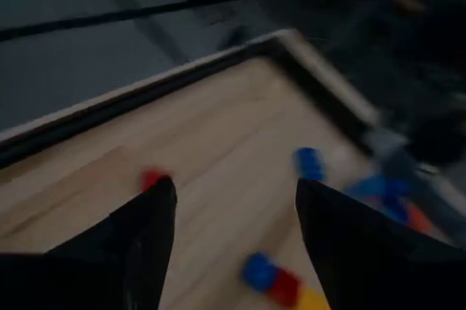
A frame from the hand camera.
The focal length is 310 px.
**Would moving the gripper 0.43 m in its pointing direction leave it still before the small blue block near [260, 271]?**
No

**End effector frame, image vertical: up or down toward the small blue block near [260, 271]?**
Down

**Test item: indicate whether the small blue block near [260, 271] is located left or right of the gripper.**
Right

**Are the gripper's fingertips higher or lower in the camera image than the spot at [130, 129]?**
Lower

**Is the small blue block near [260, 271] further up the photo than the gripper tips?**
No

